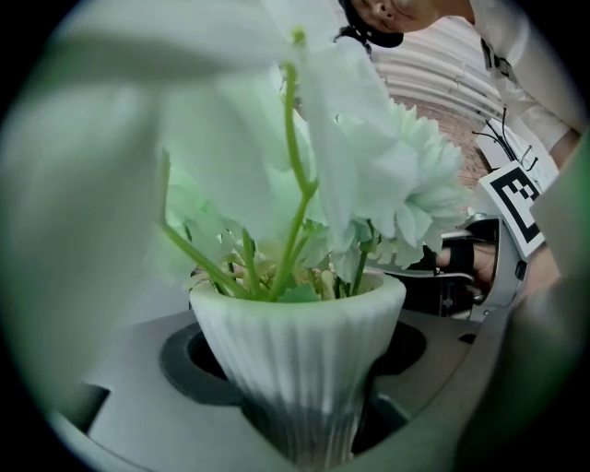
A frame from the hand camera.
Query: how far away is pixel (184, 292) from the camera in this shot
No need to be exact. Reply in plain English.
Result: From the viewpoint of this photo, pixel (184, 292) is 60 cm away.
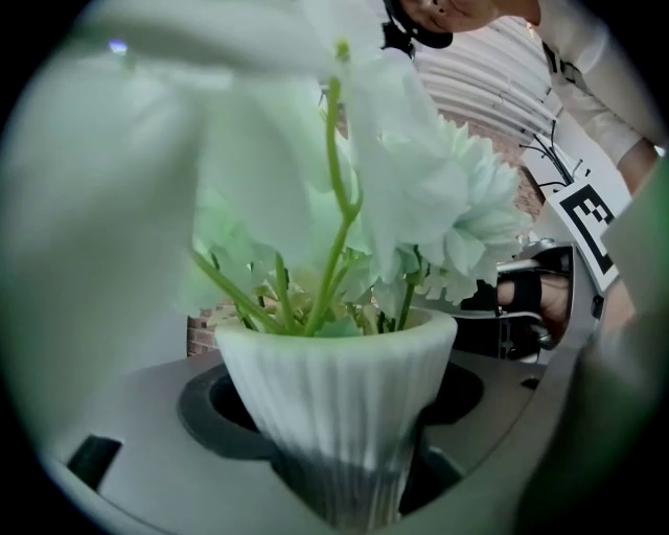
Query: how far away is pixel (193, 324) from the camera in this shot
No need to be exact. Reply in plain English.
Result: From the viewpoint of this photo, pixel (193, 324) is 55 cm away.
